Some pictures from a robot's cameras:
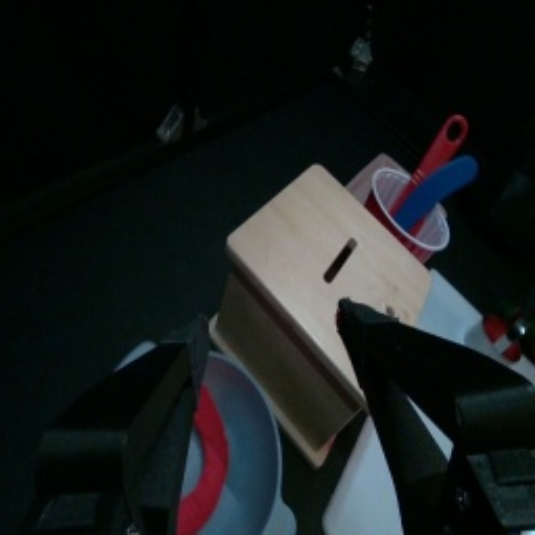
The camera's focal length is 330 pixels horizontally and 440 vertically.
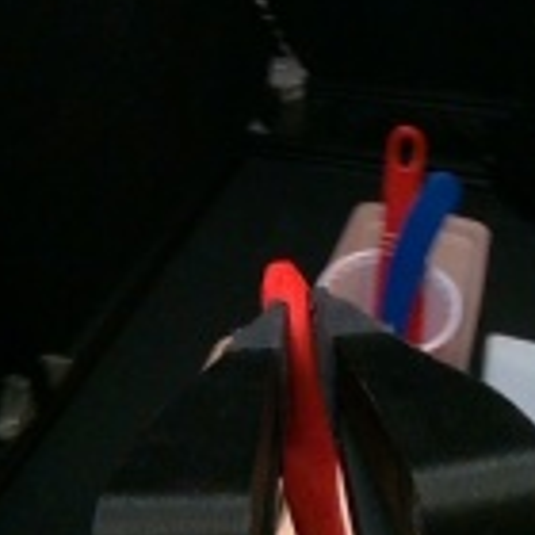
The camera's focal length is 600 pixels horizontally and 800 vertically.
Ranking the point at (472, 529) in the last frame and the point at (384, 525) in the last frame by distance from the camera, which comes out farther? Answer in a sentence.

The farther one is the point at (384, 525) in the last frame.

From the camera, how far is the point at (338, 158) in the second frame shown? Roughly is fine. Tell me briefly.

Approximately 29 inches.

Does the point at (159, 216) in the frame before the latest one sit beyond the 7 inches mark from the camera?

Yep

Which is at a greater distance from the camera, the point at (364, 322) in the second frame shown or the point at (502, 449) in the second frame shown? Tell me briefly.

the point at (364, 322) in the second frame shown

